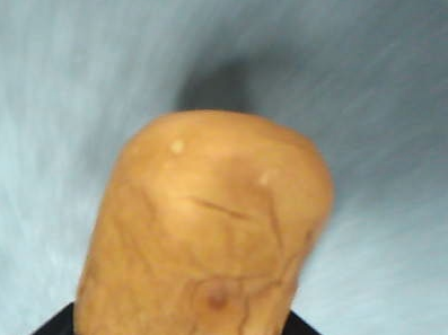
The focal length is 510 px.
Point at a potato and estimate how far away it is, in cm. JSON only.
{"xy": [218, 202], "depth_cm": 9.1}
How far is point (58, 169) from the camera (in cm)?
15.8
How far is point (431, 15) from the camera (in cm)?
13.1
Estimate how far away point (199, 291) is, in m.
0.092
